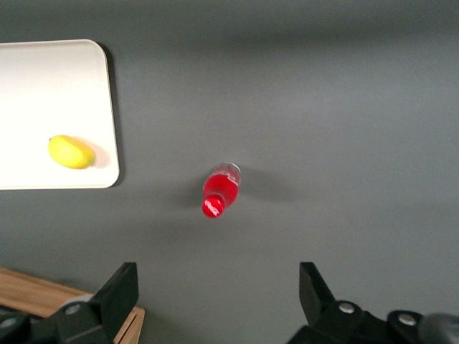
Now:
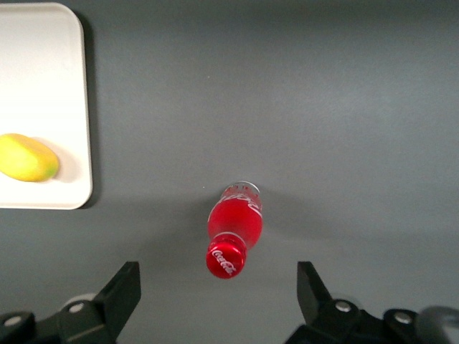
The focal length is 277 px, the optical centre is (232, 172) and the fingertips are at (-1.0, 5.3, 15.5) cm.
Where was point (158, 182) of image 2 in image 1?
[166, 165]
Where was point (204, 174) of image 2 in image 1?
[199, 158]
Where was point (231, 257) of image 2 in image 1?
[216, 206]
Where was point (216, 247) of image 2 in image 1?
[207, 201]
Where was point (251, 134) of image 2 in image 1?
[232, 128]
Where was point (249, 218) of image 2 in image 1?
[228, 186]
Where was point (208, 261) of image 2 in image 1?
[202, 208]
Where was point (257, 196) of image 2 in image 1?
[237, 172]
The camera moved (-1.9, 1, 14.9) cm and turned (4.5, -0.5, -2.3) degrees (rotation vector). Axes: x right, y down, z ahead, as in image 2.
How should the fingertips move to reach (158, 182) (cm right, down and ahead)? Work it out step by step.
Same point in image 1: (166, 165)
Lens distortion: small, but the shift is too small to rely on once the turn is undone
Depth ~ 37.4 cm
Right of the camera = (x - centre x) * depth / focal length = (158 - 232) * 37.4 / 277 = -10.0 cm
Down from the camera = (y - centre y) * depth / focal length = (182 - 172) * 37.4 / 277 = 1.4 cm
From the fingertips = (right, down, depth) - fingertips = (-10.0, 1.4, 37.4) - (-1.0, 5.3, 15.5) = (-9.0, -3.9, 21.9) cm
Between the fingers? no
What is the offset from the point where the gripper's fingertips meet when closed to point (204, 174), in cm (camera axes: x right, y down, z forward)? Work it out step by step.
Same point in image 1: (199, 158)
Lens distortion: small
Without the rotation = (199, 158) rotated by (-4.5, 0.5, 2.3) degrees = (202, 179)
Shift in y = 179 - 174 = 5 px, too small to triangulate
Depth ~ 36.8 cm
Right of the camera = (x - centre x) * depth / focal length = (204 - 232) * 36.8 / 277 = -3.7 cm
Down from the camera = (y - centre y) * depth / focal length = (174 - 172) * 36.8 / 277 = 0.3 cm
From the fingertips = (right, down, depth) - fingertips = (-3.7, 0.3, 36.8) - (-1.0, 5.3, 15.5) = (-2.7, -5.0, 21.3) cm
Between the fingers? no
